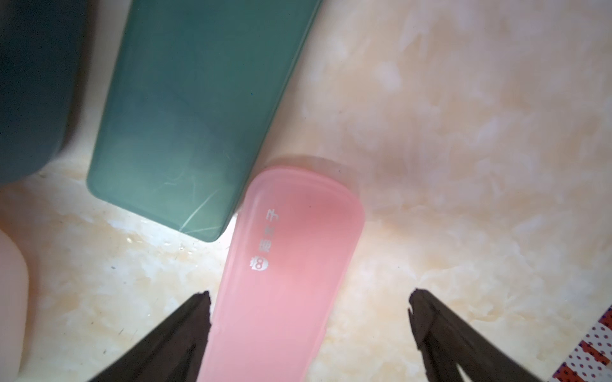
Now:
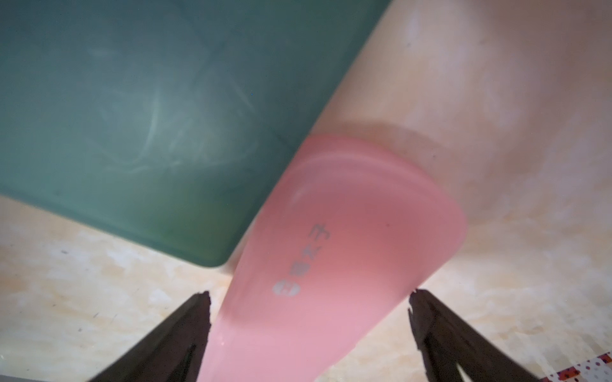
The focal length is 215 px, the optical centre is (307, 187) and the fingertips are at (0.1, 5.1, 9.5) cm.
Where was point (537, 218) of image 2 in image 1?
[426, 204]
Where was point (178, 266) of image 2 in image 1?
[189, 272]
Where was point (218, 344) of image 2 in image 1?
[216, 335]
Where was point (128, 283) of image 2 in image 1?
[151, 292]
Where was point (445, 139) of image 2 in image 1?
[341, 160]
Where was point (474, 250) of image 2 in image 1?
[394, 235]
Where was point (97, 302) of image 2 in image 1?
[125, 316]
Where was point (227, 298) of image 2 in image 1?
[221, 284]
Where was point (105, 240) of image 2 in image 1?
[142, 254]
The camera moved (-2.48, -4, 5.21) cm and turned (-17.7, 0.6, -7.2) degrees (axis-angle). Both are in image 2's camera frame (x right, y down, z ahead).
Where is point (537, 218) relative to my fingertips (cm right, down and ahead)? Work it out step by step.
Match in image 1: (426, 204)
Lens distortion: small
Corrected for the turn = (426, 204) rotated by (17.7, -0.6, 7.2) degrees = (426, 152)
Shift in x = 426 - 537 = -111 px
Pixels from centre = 426 - 307 = 119 px
Depth = (focal length * move right - pixels from centre * move ahead) / shift = (215 * (-2.48) - 119 * 5.21) / (-111) = (-533.2 - 619.99) / (-111) = -1153.19 / (-111) = 10.4 cm
Right of the camera = (x - centre x) * depth / focal length = (537 - 307) * 10.4 / 215 = 11.1 cm
Down from the camera = (y - centre y) * depth / focal length = (218 - 187) * 10.4 / 215 = 1.5 cm
Offset = (right, down, depth) - fingertips = (11.1, 1.5, 10.4) - (0.1, 5.1, 9.5) = (11.0, -3.6, 0.9) cm
Between the fingers? no
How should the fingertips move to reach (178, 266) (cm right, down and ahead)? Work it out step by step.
Match in image 1: (189, 272)
Lens distortion: small
Corrected for the turn = (189, 272) rotated by (17.7, -0.6, 7.2) degrees = (188, 188)
Shift in y = 188 - 266 = -78 px
Pixels from centre = 188 - 187 = 1 px
Depth = (focal length * move down - pixels from centre * move ahead) / shift = (215 * (-4) - 1 * 5.21) / (-78) = (-860 - 5.21) / (-78) = -865.21 / (-78) = 11.1 cm
Right of the camera ~ -6.7 cm
Down from the camera ~ 3.8 cm
Offset = (right, down, depth) - fingertips = (-6.7, 3.8, 11.1) - (0.1, 5.1, 9.5) = (-6.8, -1.3, 1.6) cm
Between the fingers? no
